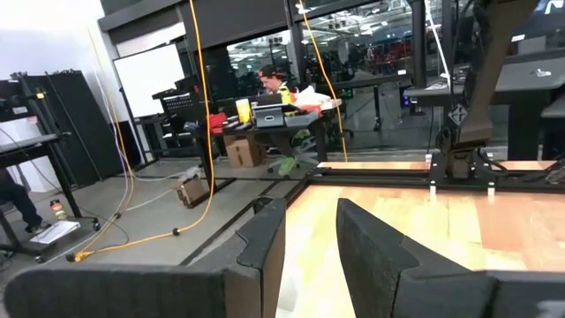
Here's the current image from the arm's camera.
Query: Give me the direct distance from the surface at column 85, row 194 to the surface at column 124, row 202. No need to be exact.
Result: 4 feet.
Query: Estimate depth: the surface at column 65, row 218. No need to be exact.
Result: 11 feet.
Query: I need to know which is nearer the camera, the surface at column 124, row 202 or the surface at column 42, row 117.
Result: The surface at column 42, row 117.
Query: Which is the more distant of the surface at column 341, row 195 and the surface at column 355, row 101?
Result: The surface at column 355, row 101.
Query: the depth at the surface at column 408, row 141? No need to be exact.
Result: 12 feet.
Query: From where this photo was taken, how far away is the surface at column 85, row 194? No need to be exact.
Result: 16 feet.
